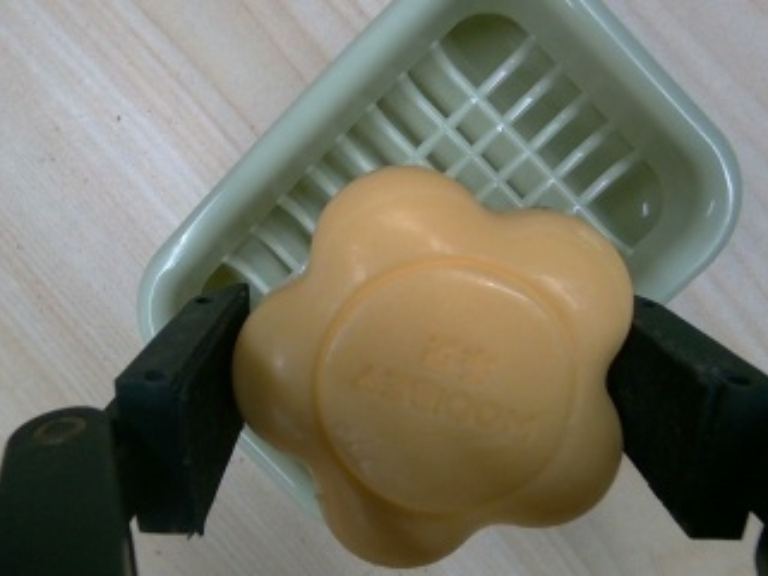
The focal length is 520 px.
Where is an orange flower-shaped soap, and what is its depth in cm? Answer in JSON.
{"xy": [435, 361], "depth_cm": 7.1}
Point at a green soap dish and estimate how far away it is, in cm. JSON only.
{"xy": [692, 154], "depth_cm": 10.7}
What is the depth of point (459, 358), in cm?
7.1
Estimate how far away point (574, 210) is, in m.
0.128
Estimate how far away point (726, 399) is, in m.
0.064
